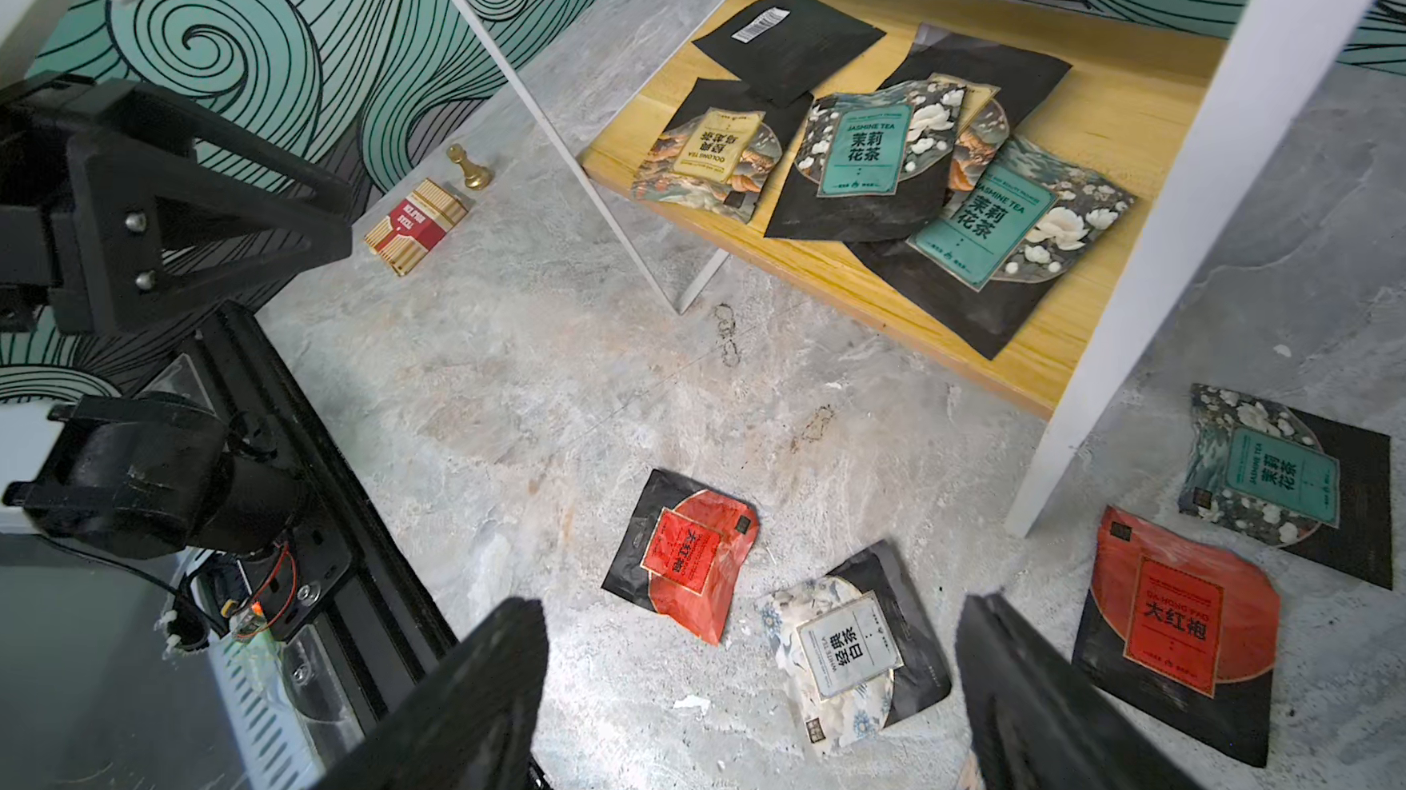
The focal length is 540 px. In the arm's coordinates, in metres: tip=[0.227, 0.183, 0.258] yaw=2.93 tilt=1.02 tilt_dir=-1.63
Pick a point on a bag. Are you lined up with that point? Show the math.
Bag: at (692, 532)
Spot straight below the gripper: (850, 650)
Offset right in the picture ≈ -0.097 m
Offset up in the picture ≈ 0.063 m
Picture right, in the arm's axes = (cos(yaw), sin(yaw)) = (cos(2.93), sin(2.93)) = (-0.978, 0.210)
Picture up, in the arm's axes = (-sin(yaw), cos(yaw)) = (-0.210, -0.978)
Move = offset right × picture right + offset up × picture up = -0.097 × (-0.978, 0.210) + 0.063 × (-0.210, -0.978) = (0.082, -0.082) m
Target = tip + move = (0.227, 0.183) + (0.082, -0.082) = (0.309, 0.101) m
Length of the move = √(0.082² + (-0.082)²) = 0.116 m
Lined up (within 0.02 m)? 0.116 ≥ 0.02, so no
